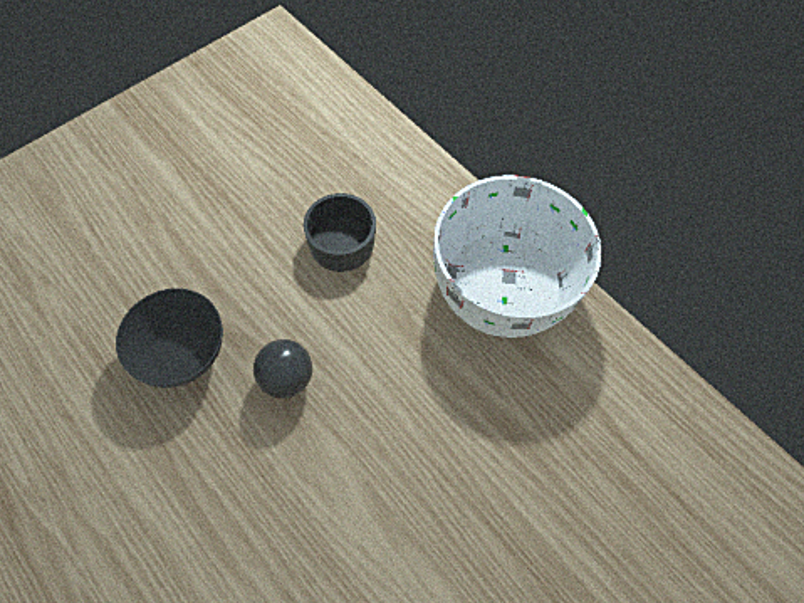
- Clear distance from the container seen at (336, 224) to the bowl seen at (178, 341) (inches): 5
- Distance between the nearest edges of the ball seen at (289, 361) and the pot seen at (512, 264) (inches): 6
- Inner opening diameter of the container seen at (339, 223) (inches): 3
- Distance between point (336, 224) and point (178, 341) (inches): 8
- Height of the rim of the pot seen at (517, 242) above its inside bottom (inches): 3
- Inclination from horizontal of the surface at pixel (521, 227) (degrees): 68
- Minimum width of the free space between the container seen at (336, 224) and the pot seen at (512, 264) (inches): 3
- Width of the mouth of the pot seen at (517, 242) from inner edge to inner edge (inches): 6
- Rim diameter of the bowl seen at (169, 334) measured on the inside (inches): 4
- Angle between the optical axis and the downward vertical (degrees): 27
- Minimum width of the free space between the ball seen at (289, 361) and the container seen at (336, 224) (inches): 4
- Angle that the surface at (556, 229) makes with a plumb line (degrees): 13
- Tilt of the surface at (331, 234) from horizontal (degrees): 0
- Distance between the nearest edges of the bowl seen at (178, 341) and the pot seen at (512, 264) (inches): 8
